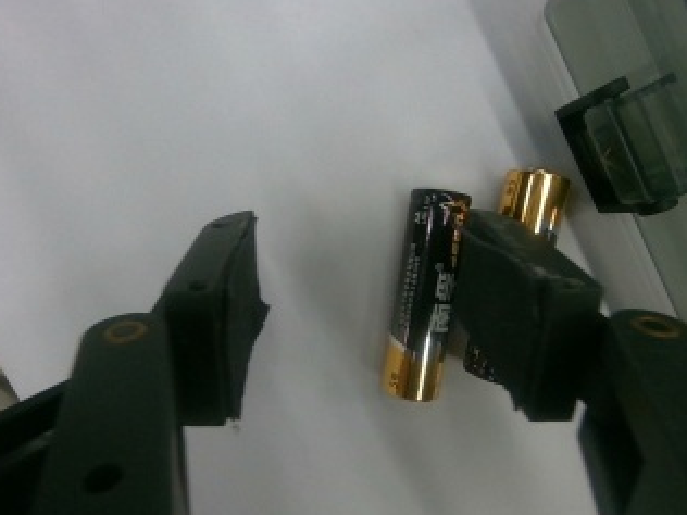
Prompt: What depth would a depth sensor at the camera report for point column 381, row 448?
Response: roughly 125 millimeters

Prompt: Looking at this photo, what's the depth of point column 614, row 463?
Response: roughly 64 millimeters

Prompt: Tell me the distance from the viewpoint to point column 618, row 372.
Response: roughly 65 millimeters

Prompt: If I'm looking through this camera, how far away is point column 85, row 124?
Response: roughly 117 millimeters

